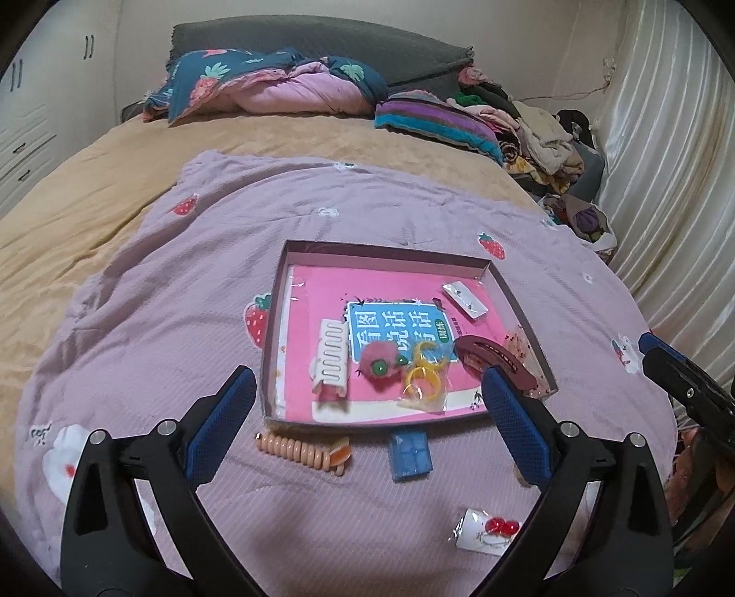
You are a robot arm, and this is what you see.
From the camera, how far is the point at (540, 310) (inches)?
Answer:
15.9 inches
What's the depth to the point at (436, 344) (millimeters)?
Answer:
307 millimeters
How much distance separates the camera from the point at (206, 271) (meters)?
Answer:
0.313 meters
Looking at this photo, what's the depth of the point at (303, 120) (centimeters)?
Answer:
96.8 centimeters
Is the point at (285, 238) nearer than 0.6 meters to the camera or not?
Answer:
yes
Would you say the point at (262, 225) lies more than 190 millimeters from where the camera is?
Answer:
yes
